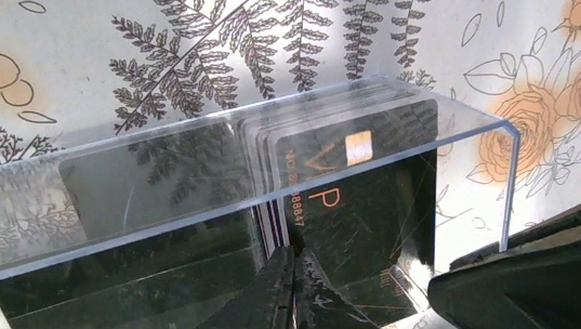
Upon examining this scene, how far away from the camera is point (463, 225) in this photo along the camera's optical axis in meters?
0.21

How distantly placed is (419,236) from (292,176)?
6.3 centimetres

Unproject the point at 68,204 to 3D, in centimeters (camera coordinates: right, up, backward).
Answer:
(-6.4, -1.2, -13.5)

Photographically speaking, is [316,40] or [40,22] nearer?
[40,22]

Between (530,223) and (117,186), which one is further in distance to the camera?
(530,223)

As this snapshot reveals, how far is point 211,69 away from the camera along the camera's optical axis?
0.486 feet

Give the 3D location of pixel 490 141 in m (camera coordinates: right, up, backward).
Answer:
(0.086, 0.010, -0.199)

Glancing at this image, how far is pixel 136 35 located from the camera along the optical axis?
0.452 feet

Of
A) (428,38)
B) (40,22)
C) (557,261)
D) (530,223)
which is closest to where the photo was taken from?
(557,261)

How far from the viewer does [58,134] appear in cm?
14.0

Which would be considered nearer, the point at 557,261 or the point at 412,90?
the point at 557,261

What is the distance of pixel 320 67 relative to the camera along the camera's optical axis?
0.525 ft

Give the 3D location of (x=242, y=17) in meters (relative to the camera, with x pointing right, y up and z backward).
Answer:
(-0.014, 0.044, -0.146)

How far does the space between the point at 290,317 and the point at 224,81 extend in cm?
8.5

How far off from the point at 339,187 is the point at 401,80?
2.13 inches

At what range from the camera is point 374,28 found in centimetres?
16.1

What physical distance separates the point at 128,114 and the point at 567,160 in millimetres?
198

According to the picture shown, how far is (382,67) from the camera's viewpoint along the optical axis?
16.8 cm

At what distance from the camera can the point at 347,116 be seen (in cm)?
14.9

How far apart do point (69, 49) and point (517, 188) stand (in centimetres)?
19.2

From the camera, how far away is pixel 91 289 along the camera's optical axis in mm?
149

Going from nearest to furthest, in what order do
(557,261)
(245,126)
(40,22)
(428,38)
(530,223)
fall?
1. (557,261)
2. (40,22)
3. (245,126)
4. (428,38)
5. (530,223)

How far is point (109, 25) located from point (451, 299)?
0.13m
